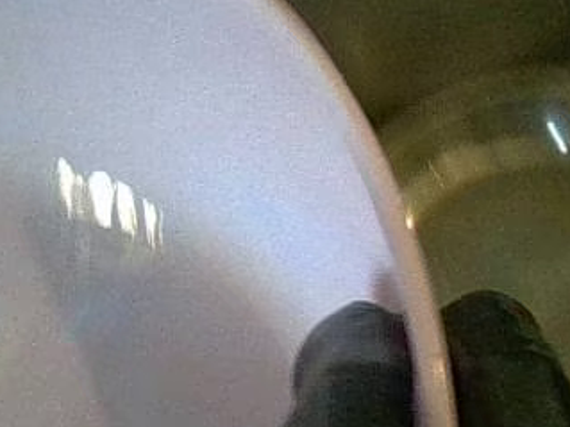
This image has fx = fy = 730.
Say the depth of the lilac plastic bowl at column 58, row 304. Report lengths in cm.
Estimated at 13.5 cm.
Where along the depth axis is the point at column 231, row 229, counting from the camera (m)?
0.119 m or so.
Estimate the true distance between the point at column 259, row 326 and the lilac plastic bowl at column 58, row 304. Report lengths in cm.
My estimate is 4.1 cm.
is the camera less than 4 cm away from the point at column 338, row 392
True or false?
false
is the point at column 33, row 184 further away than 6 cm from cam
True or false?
true
